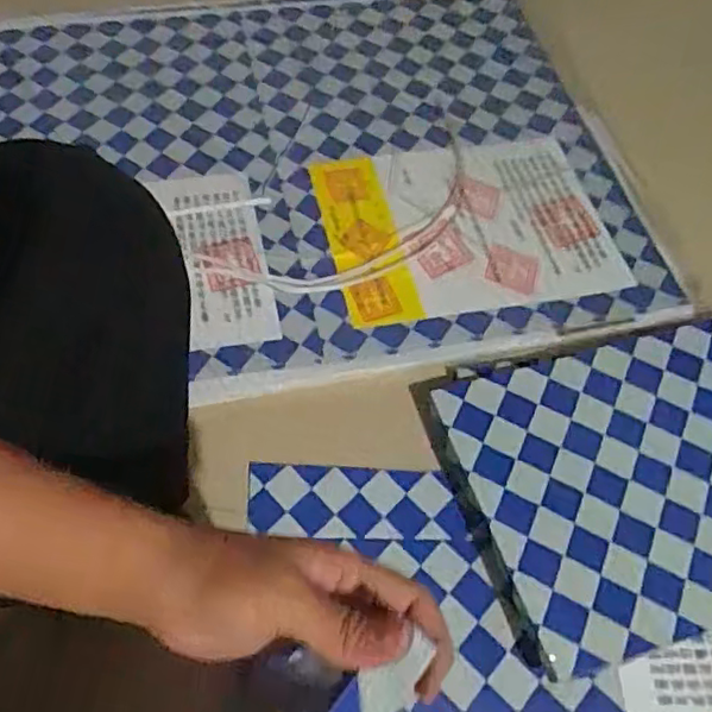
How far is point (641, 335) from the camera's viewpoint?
877 mm

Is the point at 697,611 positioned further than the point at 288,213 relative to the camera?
No

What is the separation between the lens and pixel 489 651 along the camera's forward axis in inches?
28.07

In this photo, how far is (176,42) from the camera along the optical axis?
104.1cm

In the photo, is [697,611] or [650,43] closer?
[697,611]

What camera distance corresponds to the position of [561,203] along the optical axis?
980 millimetres

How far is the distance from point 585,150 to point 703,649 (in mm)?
640

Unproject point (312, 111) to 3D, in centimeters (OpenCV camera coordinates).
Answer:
(-6.8, -36.1, 100.4)

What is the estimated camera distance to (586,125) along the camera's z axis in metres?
1.054

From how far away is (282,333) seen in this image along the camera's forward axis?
0.825 m

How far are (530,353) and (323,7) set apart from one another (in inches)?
26.56

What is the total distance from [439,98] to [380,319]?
0.416m

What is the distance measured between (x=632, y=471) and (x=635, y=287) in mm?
255

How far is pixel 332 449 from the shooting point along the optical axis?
0.787 meters

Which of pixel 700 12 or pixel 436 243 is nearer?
pixel 436 243

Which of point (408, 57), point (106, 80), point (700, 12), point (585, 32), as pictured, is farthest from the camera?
point (585, 32)

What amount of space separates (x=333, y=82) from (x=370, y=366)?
1.575 ft

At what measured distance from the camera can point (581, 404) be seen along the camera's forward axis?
0.807m

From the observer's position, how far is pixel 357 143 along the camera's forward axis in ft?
3.254

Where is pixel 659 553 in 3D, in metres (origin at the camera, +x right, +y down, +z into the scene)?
(0.288, 0.190, 0.740)

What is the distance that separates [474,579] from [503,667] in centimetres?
8.3

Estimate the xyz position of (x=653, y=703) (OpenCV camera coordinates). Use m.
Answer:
(0.271, 0.323, 0.717)

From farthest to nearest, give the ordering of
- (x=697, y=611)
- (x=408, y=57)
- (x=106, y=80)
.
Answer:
(x=408, y=57)
(x=106, y=80)
(x=697, y=611)
